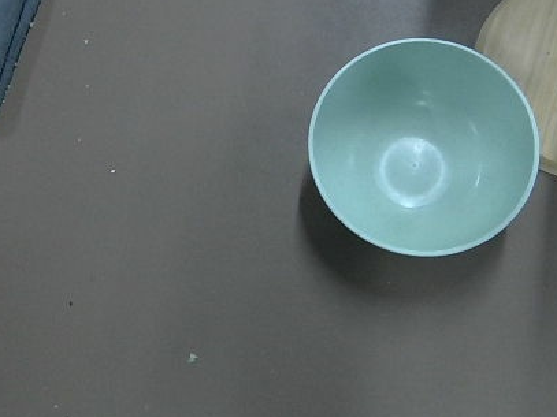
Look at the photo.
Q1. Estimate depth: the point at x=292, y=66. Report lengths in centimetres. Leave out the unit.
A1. 44.8

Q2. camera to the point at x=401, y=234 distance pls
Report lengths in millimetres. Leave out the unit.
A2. 389

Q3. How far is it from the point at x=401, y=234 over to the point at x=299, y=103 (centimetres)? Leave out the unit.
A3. 12.1

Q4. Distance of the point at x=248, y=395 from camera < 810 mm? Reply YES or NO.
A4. YES

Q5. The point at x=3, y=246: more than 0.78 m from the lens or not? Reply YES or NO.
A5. NO

